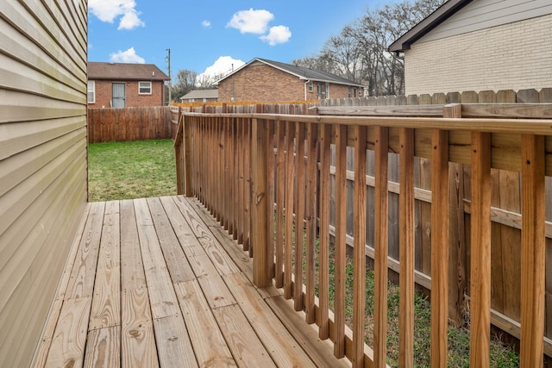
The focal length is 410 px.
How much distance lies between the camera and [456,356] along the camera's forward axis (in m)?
2.59

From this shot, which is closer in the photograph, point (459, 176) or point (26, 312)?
point (26, 312)

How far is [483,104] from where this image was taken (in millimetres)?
2264

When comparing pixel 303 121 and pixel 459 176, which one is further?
pixel 459 176

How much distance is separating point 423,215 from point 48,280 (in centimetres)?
251

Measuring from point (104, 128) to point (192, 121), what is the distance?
41.9 feet

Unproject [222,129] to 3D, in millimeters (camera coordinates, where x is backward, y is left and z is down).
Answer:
(-3434, 444, -455)

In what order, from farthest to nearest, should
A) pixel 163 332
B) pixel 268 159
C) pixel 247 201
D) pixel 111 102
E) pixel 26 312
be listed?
pixel 111 102
pixel 247 201
pixel 268 159
pixel 163 332
pixel 26 312

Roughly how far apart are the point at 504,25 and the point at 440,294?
10279 mm

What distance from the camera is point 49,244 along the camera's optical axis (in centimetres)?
223

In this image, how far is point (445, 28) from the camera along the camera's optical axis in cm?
1096

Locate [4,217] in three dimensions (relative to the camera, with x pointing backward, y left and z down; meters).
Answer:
(-1.41, 0.93, 0.12)

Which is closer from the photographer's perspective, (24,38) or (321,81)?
(24,38)

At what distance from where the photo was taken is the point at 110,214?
14.2ft

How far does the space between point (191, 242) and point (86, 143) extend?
2842 millimetres

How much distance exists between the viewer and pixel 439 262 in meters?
1.16

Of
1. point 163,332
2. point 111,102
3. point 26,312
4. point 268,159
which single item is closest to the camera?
point 26,312

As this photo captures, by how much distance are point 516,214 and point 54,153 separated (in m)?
2.82

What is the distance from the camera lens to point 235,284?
8.14 ft

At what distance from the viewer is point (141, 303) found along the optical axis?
225 centimetres

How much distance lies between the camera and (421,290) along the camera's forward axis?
327cm

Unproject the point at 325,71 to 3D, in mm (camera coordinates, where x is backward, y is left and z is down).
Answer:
(-37312, -4509, -10274)

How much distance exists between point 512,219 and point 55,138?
2853 millimetres
